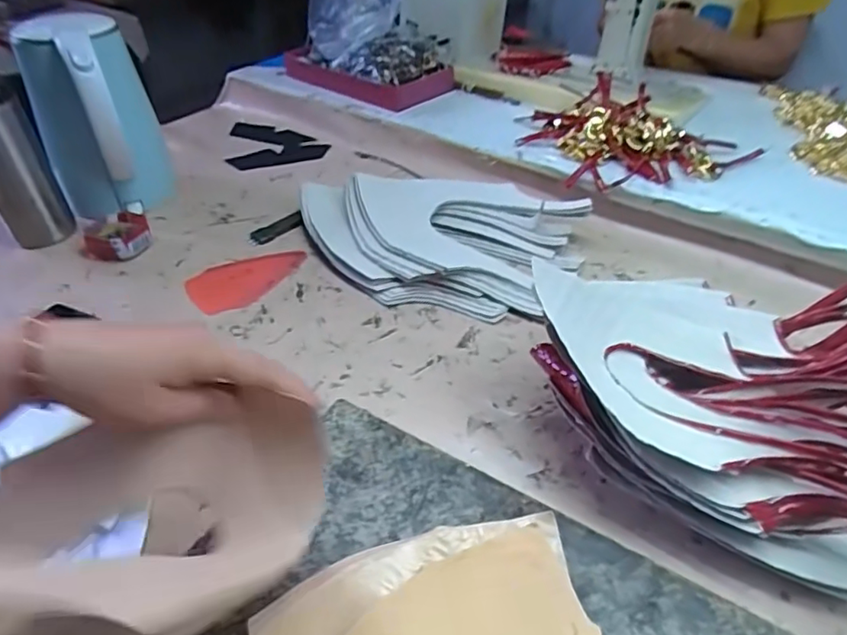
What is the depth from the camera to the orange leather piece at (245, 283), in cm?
68.7
